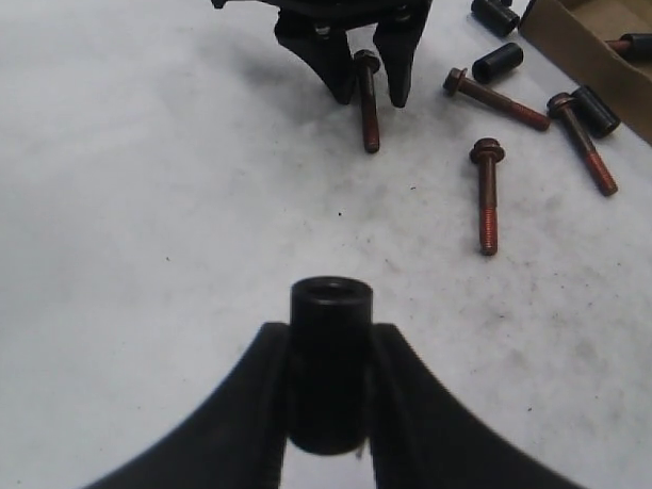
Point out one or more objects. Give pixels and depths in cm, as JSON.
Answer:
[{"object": "black sleeve", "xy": [330, 358], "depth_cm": 10.6}]

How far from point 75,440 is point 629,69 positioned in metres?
0.38

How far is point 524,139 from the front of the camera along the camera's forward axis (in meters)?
0.34

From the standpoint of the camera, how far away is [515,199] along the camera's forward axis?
319 millimetres

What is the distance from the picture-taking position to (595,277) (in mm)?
302

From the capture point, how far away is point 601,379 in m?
0.27

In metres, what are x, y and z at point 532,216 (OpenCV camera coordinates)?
(0.124, -0.017, 0.315)

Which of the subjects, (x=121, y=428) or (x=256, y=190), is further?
(x=256, y=190)

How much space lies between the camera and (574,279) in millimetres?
299

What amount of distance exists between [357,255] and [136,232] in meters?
0.12

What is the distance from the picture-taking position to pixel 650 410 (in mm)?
270

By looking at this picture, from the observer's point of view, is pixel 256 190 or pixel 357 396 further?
pixel 256 190

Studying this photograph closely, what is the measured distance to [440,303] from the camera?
0.920ft

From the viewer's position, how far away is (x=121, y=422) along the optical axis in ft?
0.77

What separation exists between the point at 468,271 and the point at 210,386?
0.488 ft

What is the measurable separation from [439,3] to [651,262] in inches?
9.34

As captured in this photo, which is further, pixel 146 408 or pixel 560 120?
pixel 560 120

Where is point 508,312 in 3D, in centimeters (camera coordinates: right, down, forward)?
(9.8, 3.6, 28.4)
